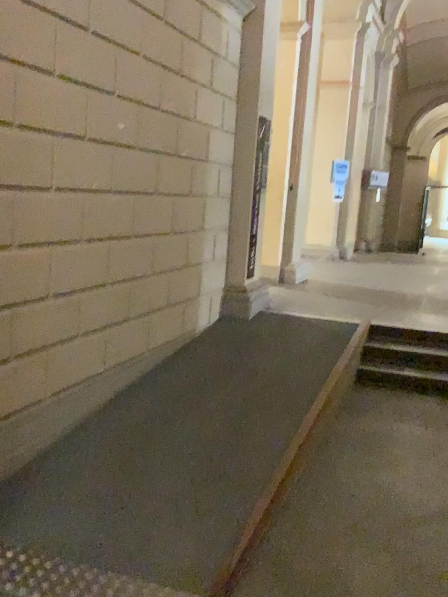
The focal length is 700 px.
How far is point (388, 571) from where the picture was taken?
116 inches

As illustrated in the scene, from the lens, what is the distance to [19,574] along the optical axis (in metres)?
2.65

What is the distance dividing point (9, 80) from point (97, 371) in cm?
184

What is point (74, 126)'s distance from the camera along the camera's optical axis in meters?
3.67

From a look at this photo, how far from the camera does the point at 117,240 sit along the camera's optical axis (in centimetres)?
431

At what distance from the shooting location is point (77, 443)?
3.77m

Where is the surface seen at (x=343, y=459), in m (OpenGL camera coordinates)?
(0.70, -0.95, -4.11)

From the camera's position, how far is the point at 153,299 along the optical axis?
16.3 ft

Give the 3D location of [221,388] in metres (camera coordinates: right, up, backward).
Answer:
(-0.01, -0.60, -4.69)

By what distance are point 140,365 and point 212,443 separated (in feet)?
3.86

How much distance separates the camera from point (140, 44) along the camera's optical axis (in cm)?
435

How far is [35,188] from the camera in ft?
11.1

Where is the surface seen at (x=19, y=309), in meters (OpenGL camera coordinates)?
(-1.00, -0.05, -3.37)

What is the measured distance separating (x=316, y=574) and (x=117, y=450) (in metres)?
1.33

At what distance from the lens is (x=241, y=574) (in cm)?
281
